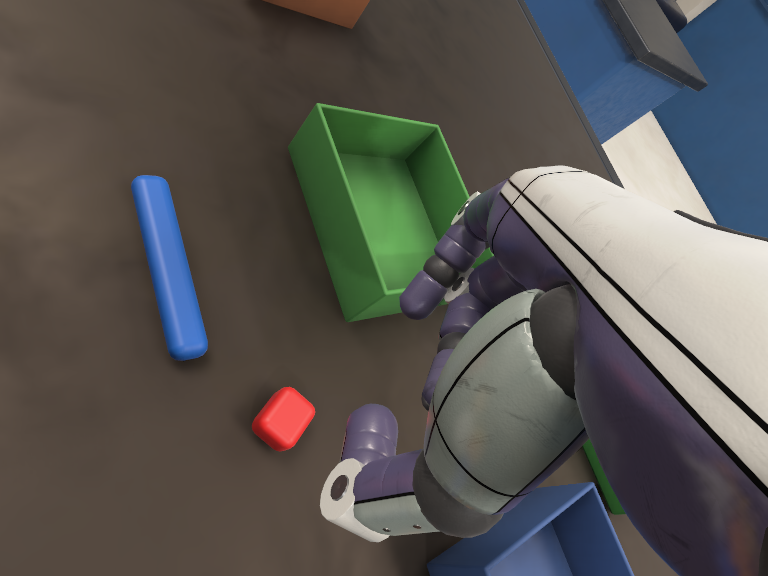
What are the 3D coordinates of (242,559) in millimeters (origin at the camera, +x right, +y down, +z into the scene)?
(-62, 119, 202)

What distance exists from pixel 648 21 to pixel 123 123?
9.247 feet

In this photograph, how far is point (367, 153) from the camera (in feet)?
1.161

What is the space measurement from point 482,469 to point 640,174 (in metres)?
3.923

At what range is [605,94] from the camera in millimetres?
2387

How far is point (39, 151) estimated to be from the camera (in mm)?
224

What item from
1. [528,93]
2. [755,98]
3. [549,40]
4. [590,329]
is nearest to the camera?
[590,329]

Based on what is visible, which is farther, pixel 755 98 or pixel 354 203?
pixel 755 98

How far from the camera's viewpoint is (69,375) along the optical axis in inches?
7.63

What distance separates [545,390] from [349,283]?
205mm

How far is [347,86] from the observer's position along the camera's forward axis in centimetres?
38.4

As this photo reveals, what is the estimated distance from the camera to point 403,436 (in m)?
0.276

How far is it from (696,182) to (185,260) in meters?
4.942

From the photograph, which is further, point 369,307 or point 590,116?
point 590,116

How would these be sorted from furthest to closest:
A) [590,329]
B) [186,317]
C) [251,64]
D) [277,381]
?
[251,64]
[277,381]
[186,317]
[590,329]

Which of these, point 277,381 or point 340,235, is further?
point 340,235

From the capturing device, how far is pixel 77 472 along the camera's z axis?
0.182 m

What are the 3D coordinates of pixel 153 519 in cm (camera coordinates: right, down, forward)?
(-9.5, 9.5, 19.0)

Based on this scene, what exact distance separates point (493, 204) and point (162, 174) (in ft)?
0.672

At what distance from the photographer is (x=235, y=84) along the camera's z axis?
0.314m

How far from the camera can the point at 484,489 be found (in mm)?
92

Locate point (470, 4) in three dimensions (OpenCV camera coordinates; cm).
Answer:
(11.4, -37.2, 60.7)

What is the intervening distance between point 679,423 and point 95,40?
0.332 m
